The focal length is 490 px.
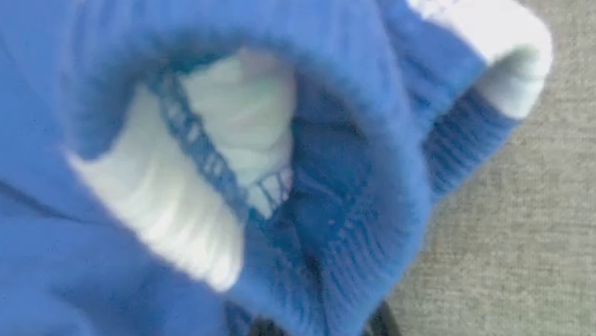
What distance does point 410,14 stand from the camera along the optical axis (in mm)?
73

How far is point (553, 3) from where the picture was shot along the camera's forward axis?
0.321ft

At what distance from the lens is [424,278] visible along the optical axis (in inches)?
3.67

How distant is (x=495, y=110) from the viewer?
77 millimetres

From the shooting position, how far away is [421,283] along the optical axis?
0.093m

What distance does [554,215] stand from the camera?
8.9cm

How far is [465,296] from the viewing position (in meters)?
0.091

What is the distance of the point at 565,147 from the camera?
91 mm

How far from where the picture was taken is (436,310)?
0.301 ft

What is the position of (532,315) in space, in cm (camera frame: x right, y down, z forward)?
(4.3, 2.7, 8.7)

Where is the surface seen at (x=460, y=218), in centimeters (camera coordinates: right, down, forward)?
(3.1, 1.0, 9.4)
